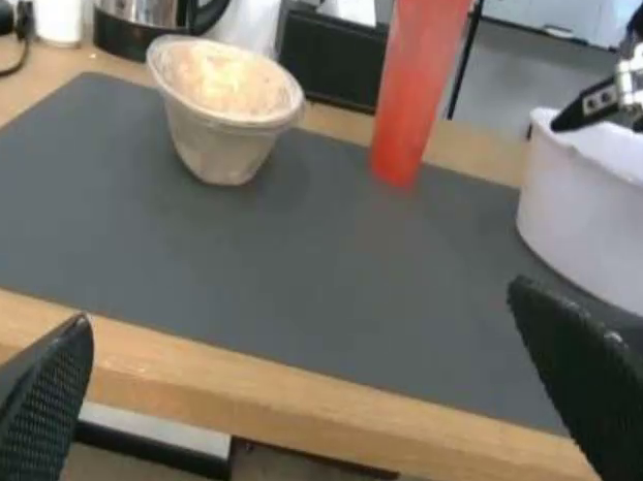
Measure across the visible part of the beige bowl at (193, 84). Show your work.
Actual span ~ 14.8 cm
Edges: (149, 48), (272, 148)
Span in the image = sqrt((272 - 149)**2 + (148 - 48)**2) = 159 px
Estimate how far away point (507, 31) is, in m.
2.906
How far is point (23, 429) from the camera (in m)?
0.089
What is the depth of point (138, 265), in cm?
35.6
